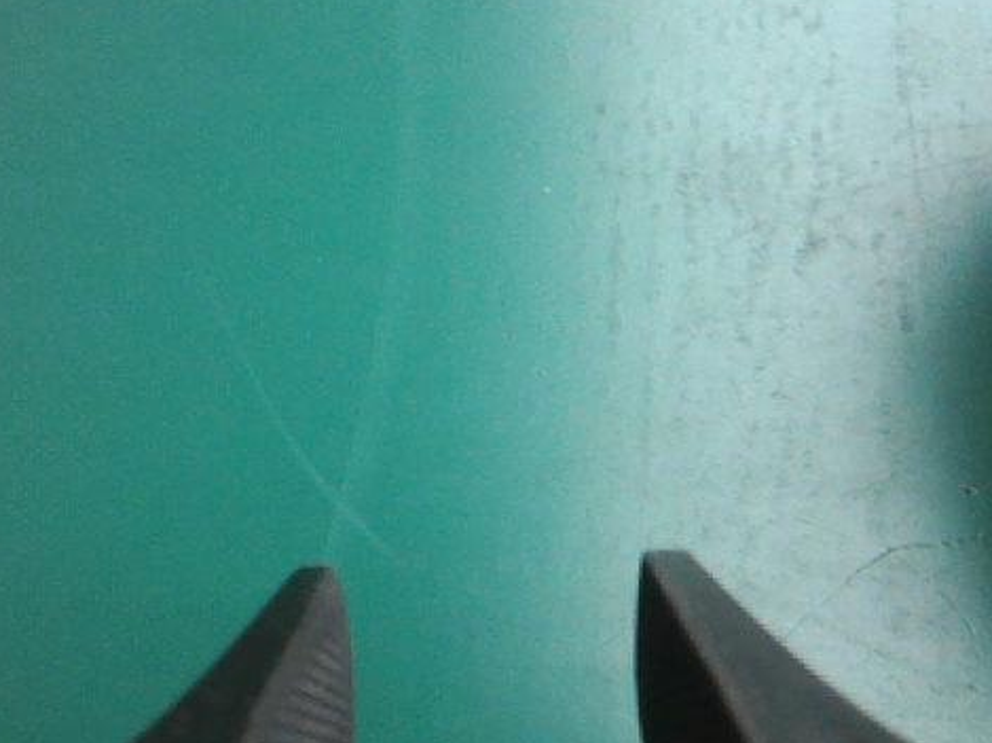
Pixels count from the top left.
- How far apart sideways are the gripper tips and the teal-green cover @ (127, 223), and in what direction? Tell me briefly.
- 4.4 inches to the left or so.
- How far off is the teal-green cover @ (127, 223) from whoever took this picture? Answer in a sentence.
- The teal-green cover @ (127, 223) sits about 13.2 inches away.
